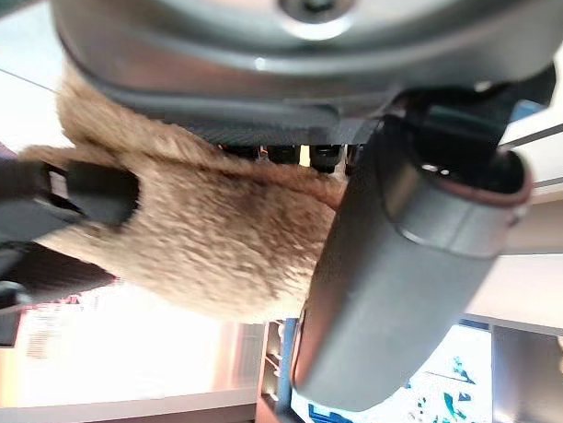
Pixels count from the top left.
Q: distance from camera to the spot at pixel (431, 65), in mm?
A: 53 millimeters
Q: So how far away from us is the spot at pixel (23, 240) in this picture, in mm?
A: 121 millimeters
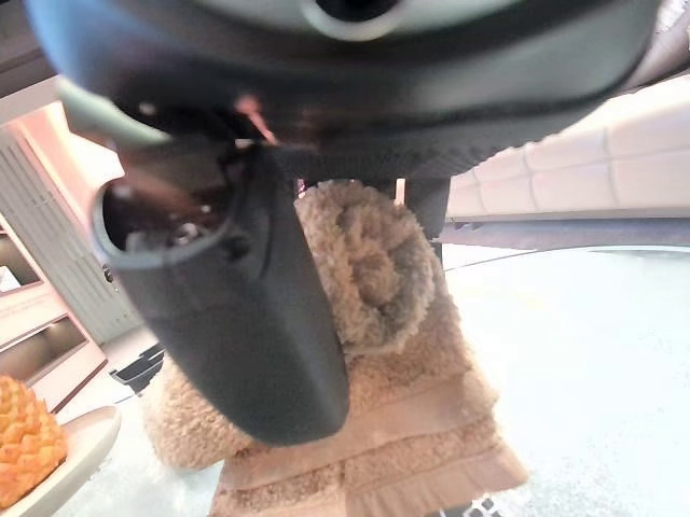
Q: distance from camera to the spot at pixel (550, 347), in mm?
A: 265 millimeters
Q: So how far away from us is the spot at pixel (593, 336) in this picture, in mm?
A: 252 millimeters
